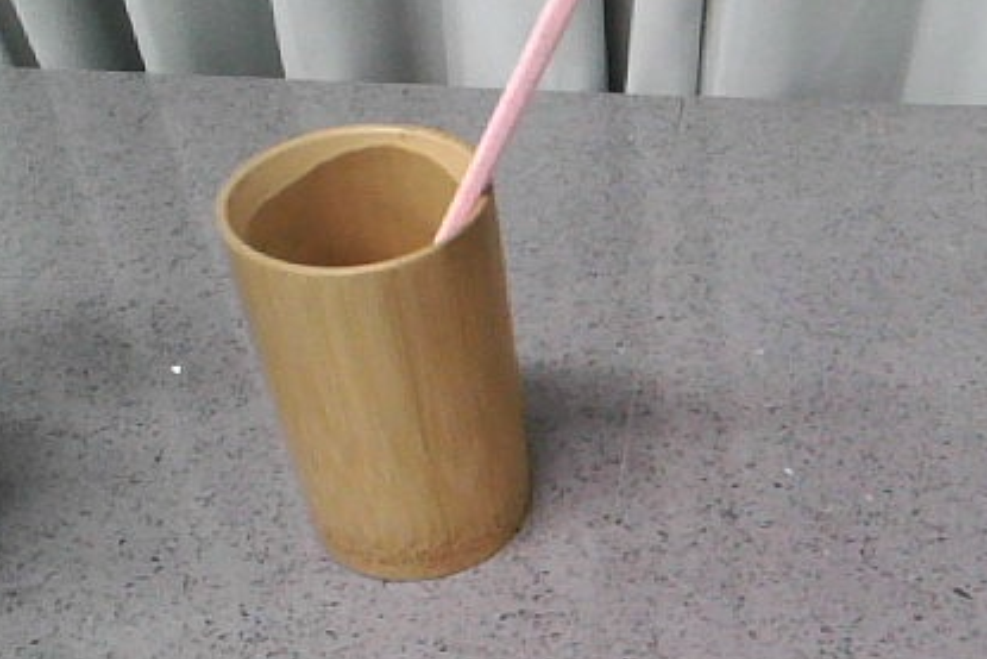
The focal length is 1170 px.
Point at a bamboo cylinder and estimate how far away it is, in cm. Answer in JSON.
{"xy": [379, 327], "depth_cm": 32.0}
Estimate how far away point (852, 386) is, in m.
0.47
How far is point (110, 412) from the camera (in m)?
0.46
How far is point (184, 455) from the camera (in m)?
0.44
